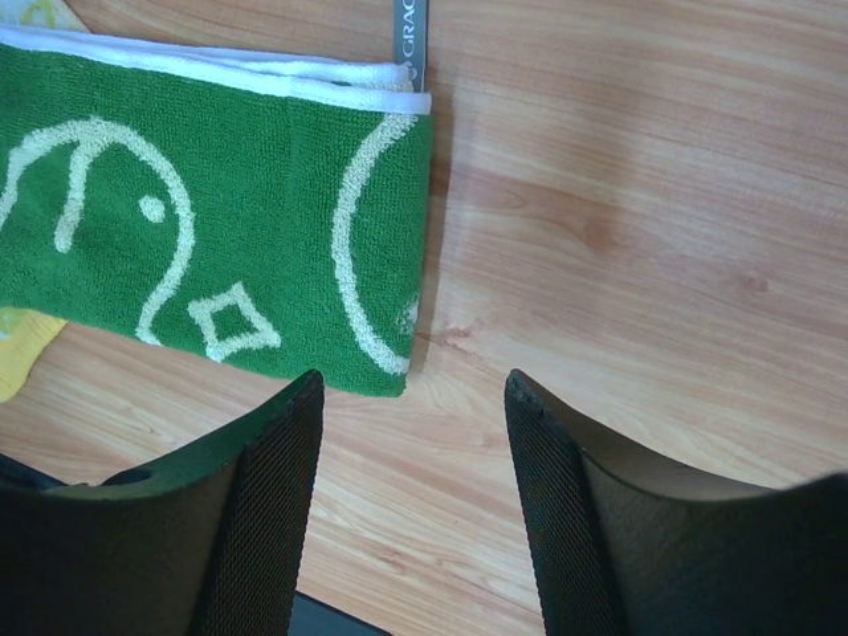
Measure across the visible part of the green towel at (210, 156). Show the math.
Actual size ≈ 12.3 cm
Edges: (190, 350), (221, 50)
Size in the image = √((221 − 190)² + (350 − 50)²) = 302 px
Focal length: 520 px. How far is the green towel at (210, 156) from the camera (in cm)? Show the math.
Distance = focal length × actual size / size in the image = 520 × 12.3 / 302 = 21.2 cm
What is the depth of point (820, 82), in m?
0.146
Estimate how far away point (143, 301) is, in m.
0.226
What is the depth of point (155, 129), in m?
0.193
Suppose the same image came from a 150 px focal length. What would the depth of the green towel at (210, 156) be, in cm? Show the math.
Distance = focal length × actual size / size in the image = 150 × 12.3 / 302 = 6.1 cm
